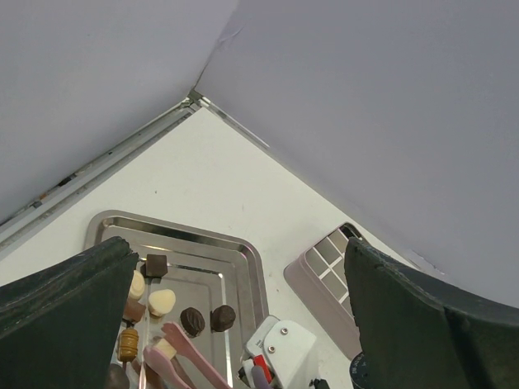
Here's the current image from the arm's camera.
Find: distance between gripper tips and the chocolate @ column 191, row 320.
329 mm.
Test item: indicate whether the silver tray @ column 214, row 278 is located left or right of the gripper.
Left.
Looking down the gripper's axis, how far ahead of the tips is the silver tray @ column 214, row 278?
159 mm.
